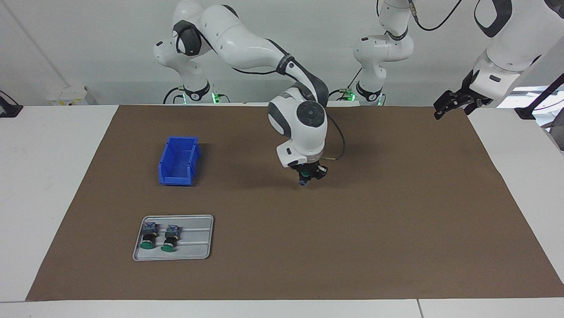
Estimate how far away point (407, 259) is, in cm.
85.1
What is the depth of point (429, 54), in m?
1.774
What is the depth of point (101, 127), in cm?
114.6
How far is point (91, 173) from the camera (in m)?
1.014
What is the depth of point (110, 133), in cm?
112.8
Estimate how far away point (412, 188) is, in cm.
99.9
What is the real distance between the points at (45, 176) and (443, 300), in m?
1.402
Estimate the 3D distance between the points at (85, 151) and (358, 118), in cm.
113.8
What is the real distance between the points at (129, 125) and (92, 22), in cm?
82.0
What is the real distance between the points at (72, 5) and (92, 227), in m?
1.263
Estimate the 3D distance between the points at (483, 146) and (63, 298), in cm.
156.8
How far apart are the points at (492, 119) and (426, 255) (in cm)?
78.8
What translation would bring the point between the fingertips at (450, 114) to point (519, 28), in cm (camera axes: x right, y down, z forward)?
-3.9, -11.5, -26.5
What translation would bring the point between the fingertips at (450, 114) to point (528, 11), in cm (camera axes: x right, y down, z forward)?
-3.7, -13.7, -28.2
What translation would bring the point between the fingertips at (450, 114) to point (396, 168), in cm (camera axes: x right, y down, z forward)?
-3.3, 16.3, 28.3
